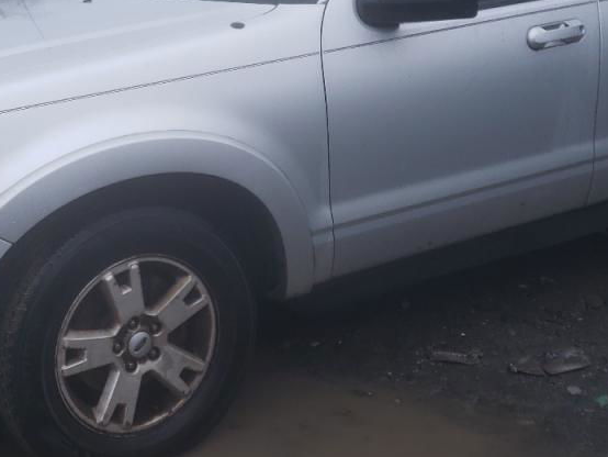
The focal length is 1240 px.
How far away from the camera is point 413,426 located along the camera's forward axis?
403cm

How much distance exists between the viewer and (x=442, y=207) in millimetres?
4113

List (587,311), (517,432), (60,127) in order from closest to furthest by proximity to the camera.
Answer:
(60,127), (517,432), (587,311)

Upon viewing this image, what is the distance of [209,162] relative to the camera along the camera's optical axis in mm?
3490

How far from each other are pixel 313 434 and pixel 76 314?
96 centimetres

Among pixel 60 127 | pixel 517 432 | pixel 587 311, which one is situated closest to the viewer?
pixel 60 127

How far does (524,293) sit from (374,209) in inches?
57.3

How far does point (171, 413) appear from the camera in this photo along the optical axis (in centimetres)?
366

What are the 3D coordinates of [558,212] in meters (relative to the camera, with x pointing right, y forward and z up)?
(0.92, 4.55, 0.06)

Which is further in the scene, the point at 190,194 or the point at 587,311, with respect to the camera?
the point at 587,311

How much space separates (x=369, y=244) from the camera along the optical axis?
398 cm

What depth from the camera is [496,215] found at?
431cm

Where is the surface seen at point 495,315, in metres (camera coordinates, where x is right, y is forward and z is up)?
(0.75, 4.95, -0.34)

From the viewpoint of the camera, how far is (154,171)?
134 inches

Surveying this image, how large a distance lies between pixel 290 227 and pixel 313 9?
67cm

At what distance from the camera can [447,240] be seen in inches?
166

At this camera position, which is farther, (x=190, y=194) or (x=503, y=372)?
(x=503, y=372)

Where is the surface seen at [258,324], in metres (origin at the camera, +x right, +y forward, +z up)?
(-0.17, 4.76, -0.36)

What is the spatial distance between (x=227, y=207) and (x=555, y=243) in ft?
5.01

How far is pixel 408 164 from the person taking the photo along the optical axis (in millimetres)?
3974

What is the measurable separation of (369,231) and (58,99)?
1143 millimetres

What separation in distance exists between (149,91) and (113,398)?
0.86 m

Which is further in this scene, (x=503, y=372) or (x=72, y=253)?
(x=503, y=372)
